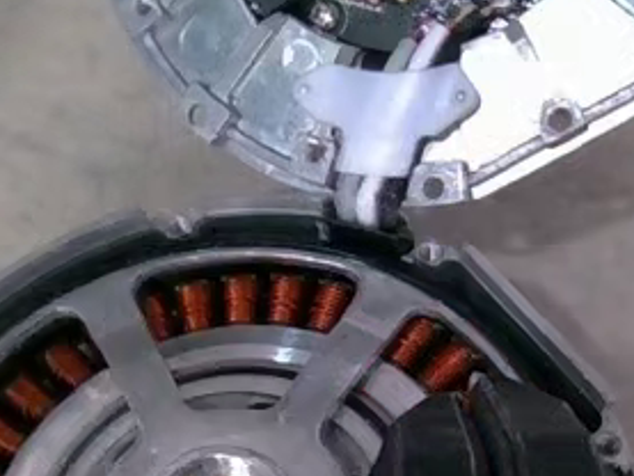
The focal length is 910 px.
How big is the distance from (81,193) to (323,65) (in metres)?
0.048

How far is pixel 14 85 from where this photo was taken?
0.163 m

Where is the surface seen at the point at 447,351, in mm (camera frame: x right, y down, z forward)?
(16, 14, 113)

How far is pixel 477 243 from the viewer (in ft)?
0.431

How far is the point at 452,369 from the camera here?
11.1cm

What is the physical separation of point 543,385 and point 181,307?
47mm

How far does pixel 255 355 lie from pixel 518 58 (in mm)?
49

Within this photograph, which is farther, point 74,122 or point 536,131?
point 74,122

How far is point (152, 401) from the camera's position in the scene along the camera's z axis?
4.21 inches

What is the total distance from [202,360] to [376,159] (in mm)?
33

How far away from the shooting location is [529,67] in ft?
0.370

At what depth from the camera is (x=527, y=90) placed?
112 mm

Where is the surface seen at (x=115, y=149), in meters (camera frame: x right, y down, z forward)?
(-0.032, -0.014, 0.150)

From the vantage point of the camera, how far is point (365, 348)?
0.362 feet

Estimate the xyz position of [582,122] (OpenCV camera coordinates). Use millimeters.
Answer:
(32, -14, 111)

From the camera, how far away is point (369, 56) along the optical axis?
0.120m

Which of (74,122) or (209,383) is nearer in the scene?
(209,383)

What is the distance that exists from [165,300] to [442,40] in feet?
0.159

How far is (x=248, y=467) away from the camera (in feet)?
0.330
